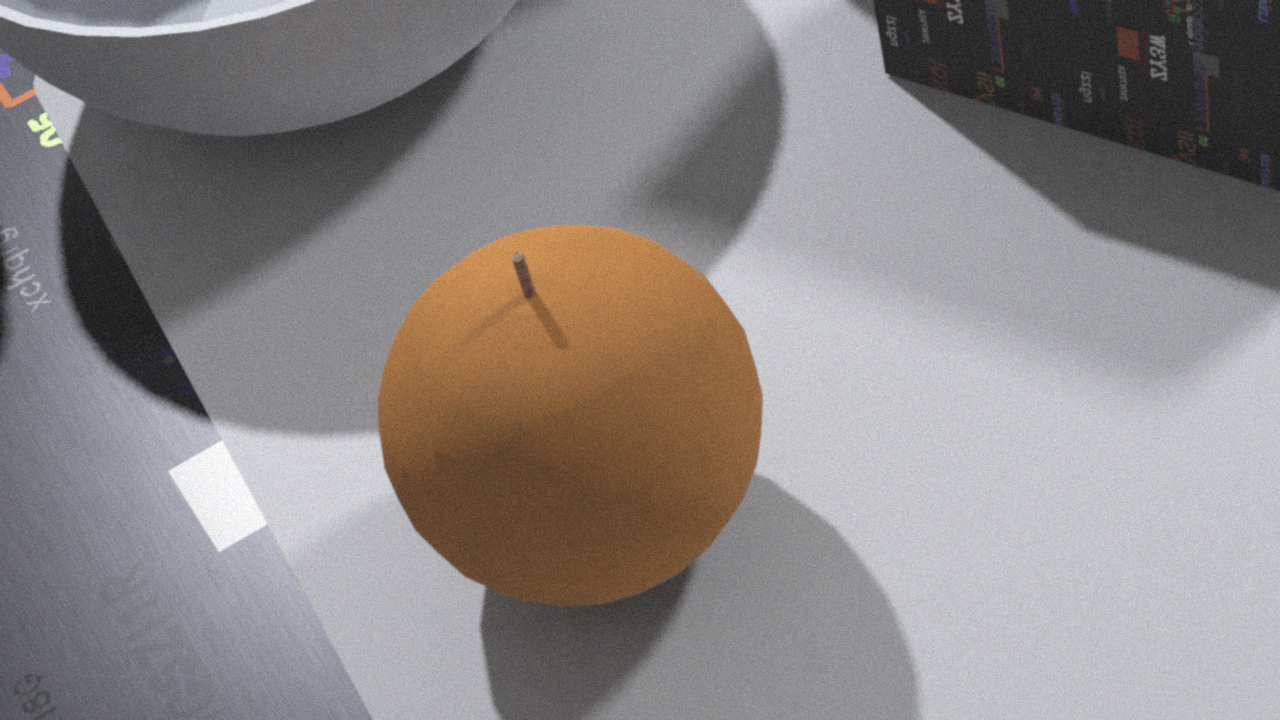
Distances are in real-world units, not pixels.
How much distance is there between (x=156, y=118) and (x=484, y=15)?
3.27 inches

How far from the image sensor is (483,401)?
0.45 m

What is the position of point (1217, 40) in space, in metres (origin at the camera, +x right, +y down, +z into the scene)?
(0.124, -0.069, 0.515)

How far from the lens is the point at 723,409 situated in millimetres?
462

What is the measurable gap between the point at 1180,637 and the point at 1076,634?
0.78 inches

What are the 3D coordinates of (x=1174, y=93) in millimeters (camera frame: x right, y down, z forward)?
(119, -59, 534)

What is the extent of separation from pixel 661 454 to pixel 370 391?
0.12m

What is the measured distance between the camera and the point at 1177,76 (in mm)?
530

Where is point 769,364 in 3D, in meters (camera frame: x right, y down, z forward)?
(0.029, 0.001, 0.533)

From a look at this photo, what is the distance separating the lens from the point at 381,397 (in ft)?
1.56

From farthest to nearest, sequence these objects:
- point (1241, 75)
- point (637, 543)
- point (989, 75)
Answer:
point (989, 75), point (1241, 75), point (637, 543)

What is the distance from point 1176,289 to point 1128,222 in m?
0.02

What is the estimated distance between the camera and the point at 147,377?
0.57 meters

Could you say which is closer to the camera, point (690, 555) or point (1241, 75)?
point (690, 555)

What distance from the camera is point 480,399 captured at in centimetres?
45.2

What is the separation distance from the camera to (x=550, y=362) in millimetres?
450

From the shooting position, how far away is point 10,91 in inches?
25.87

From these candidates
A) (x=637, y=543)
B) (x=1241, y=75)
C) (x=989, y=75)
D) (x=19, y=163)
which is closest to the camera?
(x=637, y=543)

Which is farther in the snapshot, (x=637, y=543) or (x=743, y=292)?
(x=743, y=292)

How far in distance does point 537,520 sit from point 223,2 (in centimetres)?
25.9

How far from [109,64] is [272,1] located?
10.6 centimetres

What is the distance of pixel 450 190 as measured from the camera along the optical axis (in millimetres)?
593

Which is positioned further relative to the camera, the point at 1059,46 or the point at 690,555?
the point at 1059,46
